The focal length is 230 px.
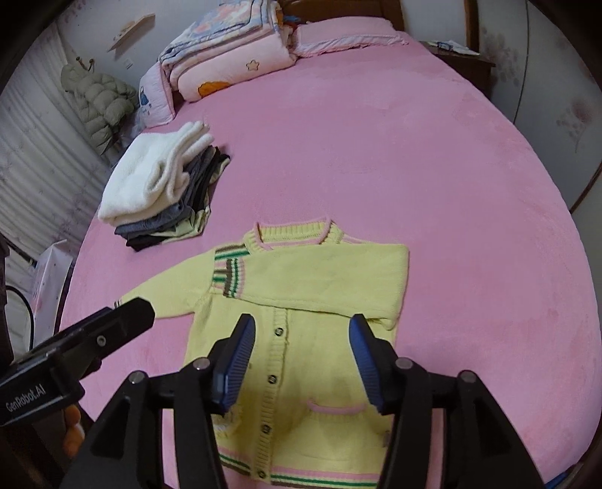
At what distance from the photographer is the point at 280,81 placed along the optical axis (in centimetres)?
75.5

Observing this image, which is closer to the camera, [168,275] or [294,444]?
[294,444]

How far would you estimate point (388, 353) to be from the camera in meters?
0.081

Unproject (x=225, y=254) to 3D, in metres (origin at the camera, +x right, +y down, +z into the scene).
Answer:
(-0.135, -0.008, 0.396)

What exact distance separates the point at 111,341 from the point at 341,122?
0.605m

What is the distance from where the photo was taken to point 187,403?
0.184 ft

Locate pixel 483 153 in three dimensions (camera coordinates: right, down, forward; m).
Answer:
(0.398, -0.231, 0.351)

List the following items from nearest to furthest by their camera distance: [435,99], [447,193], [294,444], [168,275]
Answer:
[294,444] → [447,193] → [168,275] → [435,99]

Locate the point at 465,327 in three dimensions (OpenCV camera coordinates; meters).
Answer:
(0.217, 0.091, 0.240)

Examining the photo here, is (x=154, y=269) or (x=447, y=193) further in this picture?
(x=154, y=269)

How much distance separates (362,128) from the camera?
0.471 meters

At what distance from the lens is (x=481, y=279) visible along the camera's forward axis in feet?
0.852

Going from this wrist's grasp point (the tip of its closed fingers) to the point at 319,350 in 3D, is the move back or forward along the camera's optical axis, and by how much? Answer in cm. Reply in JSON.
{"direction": "forward", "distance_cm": 15.7}

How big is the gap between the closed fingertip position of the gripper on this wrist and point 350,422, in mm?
195

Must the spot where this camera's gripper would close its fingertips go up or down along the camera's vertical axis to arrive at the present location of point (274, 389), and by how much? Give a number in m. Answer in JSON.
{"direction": "down", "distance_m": 0.135}

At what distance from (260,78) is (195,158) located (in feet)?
2.417

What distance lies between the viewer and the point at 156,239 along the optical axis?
484mm

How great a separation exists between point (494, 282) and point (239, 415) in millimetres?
408

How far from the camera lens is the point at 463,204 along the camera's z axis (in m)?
0.319

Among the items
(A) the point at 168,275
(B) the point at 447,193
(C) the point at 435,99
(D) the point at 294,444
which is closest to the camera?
(D) the point at 294,444

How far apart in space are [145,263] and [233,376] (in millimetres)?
545

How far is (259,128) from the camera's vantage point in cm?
59.3

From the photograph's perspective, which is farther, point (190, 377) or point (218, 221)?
point (218, 221)

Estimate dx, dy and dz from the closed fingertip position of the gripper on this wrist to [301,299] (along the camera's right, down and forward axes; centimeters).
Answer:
(-0.2, 2.2, 19.5)

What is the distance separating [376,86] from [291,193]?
51.3cm

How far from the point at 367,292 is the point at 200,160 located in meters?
0.477

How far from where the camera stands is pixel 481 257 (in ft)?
0.894
